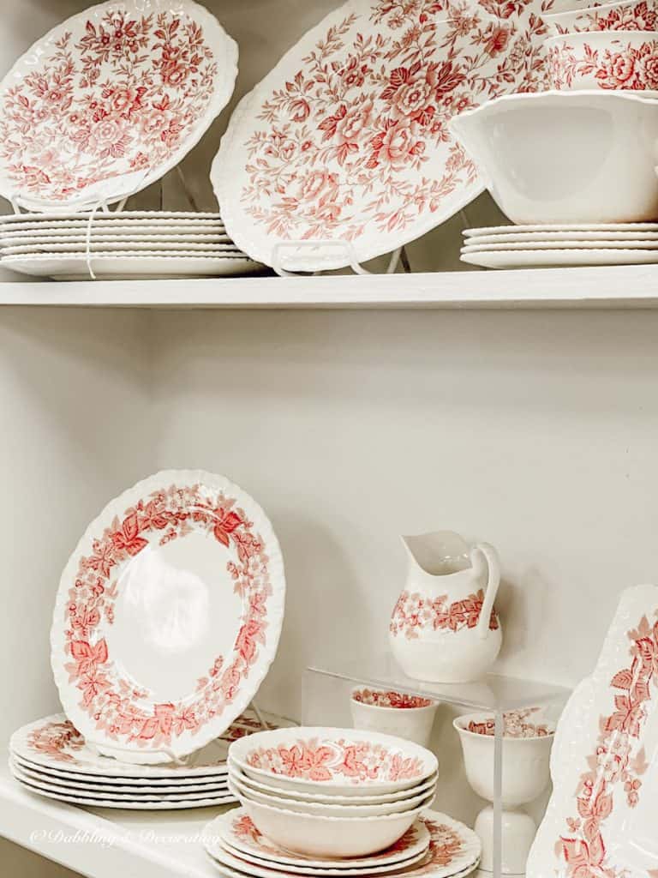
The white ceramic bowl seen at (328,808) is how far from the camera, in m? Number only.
1.494
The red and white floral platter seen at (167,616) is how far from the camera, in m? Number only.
1.787
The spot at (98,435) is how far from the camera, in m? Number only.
1.916
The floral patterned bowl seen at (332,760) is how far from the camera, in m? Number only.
1.605
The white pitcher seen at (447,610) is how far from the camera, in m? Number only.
1.612
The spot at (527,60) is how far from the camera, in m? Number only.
1.599
